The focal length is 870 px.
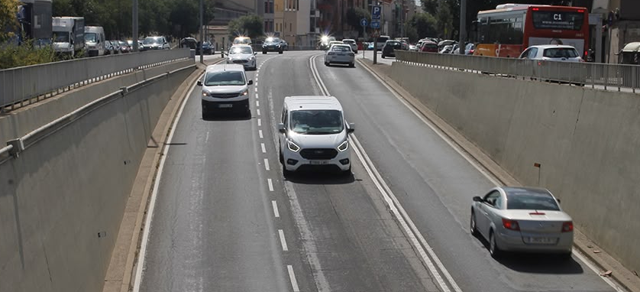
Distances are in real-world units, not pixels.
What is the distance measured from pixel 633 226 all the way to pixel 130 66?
2035cm

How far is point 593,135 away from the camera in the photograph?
76.3ft

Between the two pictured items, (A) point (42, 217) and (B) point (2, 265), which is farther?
(A) point (42, 217)

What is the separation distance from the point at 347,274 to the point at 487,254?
3788mm

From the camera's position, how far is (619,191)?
68.8 ft

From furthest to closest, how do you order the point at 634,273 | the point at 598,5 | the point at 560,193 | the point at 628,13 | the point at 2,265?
the point at 628,13, the point at 598,5, the point at 560,193, the point at 634,273, the point at 2,265

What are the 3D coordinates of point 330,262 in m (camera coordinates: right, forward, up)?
(0.24, 20.08, -2.67)

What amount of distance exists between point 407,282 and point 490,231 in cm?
303

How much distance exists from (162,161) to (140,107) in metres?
2.72

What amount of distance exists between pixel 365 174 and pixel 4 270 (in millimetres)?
18076

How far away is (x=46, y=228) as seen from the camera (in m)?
14.2

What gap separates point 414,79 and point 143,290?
29082mm

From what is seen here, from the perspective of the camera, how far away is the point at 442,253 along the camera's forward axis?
21.0 meters

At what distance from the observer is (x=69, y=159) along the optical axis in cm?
1754

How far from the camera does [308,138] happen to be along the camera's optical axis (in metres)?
27.3

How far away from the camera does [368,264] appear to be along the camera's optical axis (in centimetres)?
1999

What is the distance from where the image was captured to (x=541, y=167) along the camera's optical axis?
26747 millimetres

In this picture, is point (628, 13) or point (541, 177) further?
point (628, 13)

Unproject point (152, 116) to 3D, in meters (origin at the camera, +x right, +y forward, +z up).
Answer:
(-6.58, 34.19, 1.15)

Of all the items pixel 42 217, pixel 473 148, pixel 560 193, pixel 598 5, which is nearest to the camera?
pixel 42 217

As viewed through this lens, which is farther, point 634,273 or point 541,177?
point 541,177

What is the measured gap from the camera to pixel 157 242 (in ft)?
70.1

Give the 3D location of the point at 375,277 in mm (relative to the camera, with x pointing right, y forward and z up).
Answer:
(1213, 19198, -2871)
